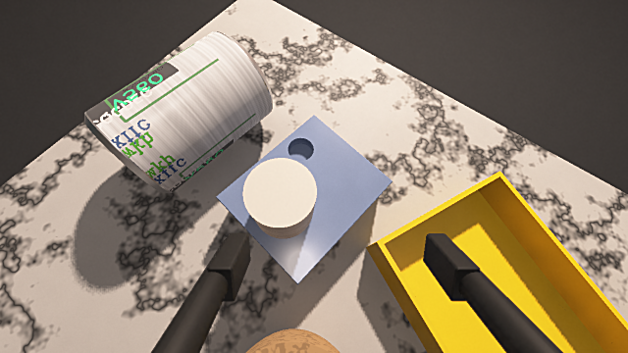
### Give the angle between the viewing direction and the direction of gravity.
22°

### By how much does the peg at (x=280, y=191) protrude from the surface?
4 centimetres

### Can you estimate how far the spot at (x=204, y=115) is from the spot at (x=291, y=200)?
9 centimetres

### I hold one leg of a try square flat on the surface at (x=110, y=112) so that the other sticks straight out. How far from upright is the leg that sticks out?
6°

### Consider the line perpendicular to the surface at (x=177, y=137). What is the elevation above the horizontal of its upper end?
40°

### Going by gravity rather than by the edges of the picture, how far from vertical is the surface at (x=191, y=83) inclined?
72°

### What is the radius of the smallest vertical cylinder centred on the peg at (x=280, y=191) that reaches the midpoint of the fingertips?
4 centimetres

